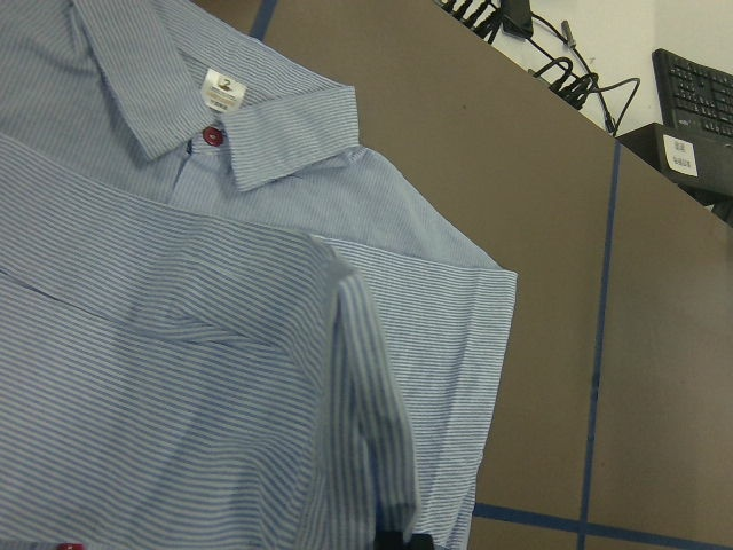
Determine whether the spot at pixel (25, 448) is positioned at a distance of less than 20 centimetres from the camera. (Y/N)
N
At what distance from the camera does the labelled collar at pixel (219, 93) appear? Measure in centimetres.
Its depth is about 34.2 centimetres.
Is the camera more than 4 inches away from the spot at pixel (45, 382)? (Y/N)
Y
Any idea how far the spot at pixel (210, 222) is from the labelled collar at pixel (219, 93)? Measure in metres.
About 0.089 metres apart.
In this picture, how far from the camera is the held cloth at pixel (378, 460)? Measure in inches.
It's 6.5 inches away.
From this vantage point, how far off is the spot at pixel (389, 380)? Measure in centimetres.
That's 17.0 centimetres.
